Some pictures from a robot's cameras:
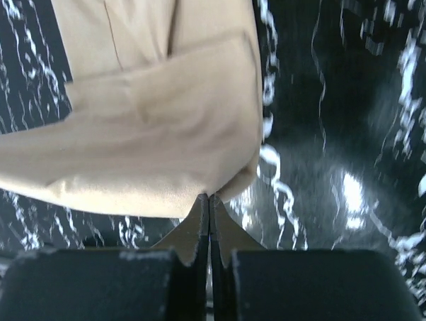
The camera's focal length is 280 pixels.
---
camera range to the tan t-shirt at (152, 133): 28 centimeters
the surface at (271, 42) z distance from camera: 24 centimeters
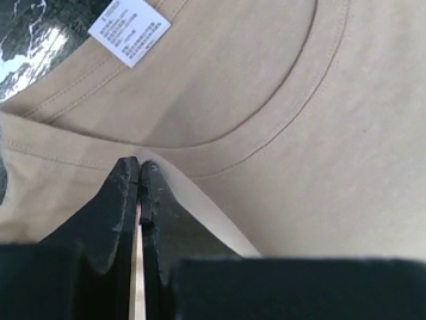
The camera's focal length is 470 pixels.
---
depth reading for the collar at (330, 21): 25 centimeters
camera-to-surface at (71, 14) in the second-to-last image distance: 30 centimeters
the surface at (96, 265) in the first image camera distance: 3 centimeters
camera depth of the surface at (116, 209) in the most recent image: 10 centimeters
